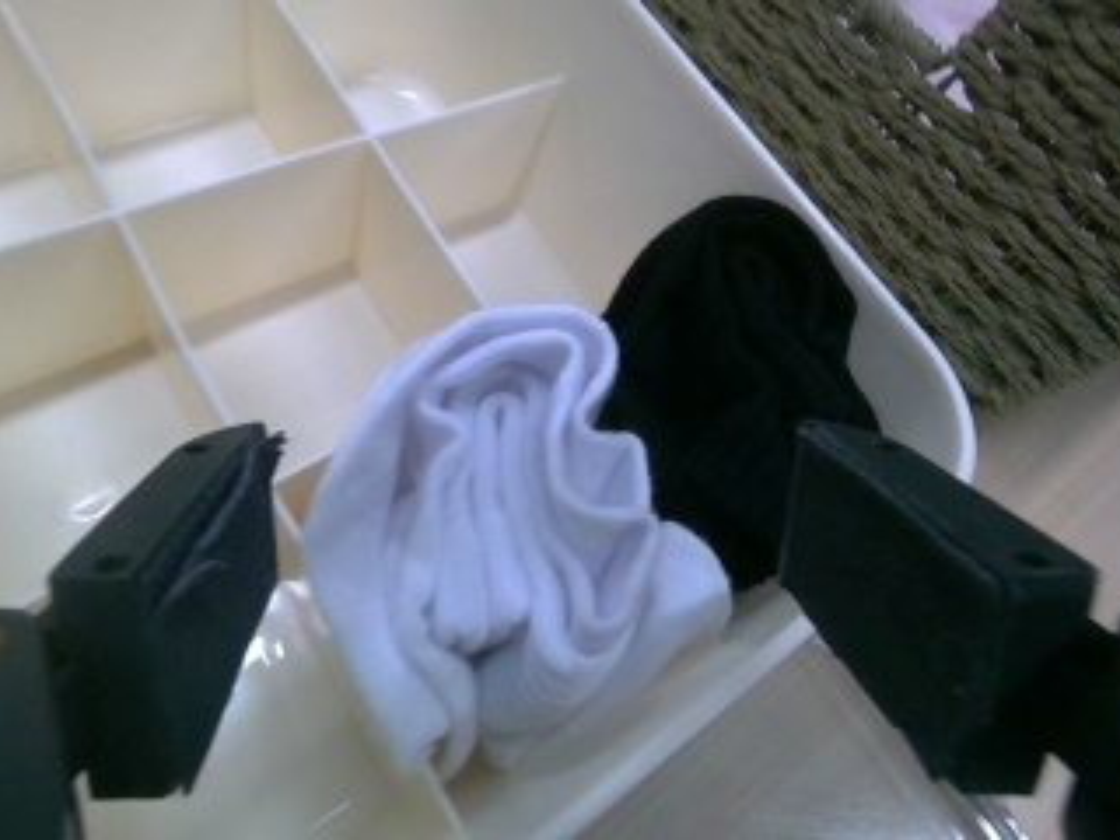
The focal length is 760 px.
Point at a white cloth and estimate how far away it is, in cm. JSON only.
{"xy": [512, 589], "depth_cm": 11.5}
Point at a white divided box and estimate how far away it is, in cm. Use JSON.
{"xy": [106, 218], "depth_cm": 14.6}
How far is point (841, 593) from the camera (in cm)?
8.5
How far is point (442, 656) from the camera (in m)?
0.115
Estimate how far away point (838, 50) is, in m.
0.219
